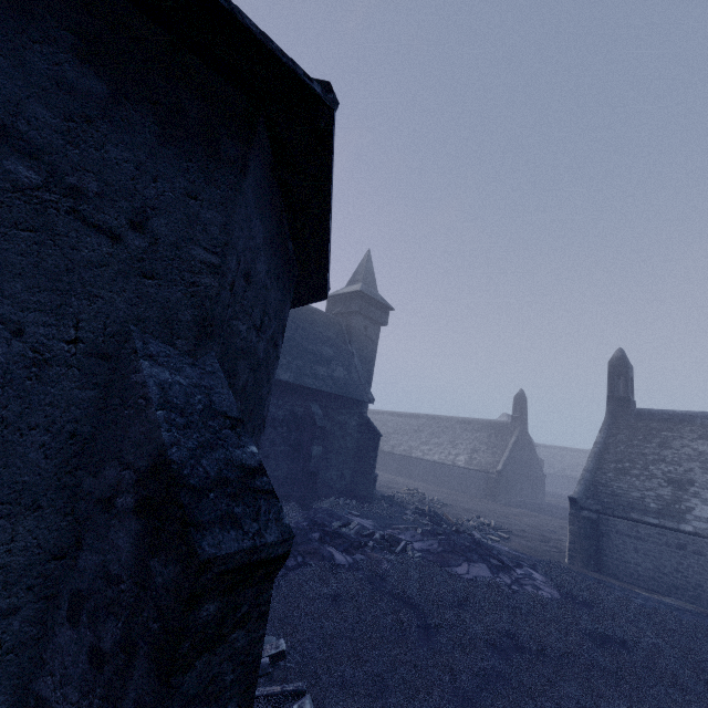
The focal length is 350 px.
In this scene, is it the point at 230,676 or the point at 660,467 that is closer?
the point at 230,676

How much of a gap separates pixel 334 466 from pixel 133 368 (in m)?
21.5

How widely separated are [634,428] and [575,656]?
706 inches

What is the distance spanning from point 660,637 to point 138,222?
15901 millimetres

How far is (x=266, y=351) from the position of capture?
4891 millimetres

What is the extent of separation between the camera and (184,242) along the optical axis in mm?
2631

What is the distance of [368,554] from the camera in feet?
45.7

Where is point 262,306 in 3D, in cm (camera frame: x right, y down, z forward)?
(-111, -57, 431)

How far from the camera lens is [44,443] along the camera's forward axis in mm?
2047

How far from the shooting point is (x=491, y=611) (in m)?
10.4

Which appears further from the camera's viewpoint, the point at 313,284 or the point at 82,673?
the point at 313,284

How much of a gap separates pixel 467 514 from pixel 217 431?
29091 mm

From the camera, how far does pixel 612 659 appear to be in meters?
8.54

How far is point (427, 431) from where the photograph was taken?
4922cm

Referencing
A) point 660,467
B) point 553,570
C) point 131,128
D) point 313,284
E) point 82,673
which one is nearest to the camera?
point 82,673

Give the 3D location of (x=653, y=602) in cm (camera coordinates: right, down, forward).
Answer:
(1215, 1008, 1438)

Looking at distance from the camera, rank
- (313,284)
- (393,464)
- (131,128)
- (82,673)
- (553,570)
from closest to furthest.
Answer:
1. (82,673)
2. (131,128)
3. (313,284)
4. (553,570)
5. (393,464)

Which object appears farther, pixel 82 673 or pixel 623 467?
pixel 623 467

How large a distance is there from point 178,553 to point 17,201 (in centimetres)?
214

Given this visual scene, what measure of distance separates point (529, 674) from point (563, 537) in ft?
69.0

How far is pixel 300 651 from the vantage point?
7098mm

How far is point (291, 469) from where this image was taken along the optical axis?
66.7 feet

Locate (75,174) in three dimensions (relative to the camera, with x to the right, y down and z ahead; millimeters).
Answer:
(-1733, -1120, 2205)
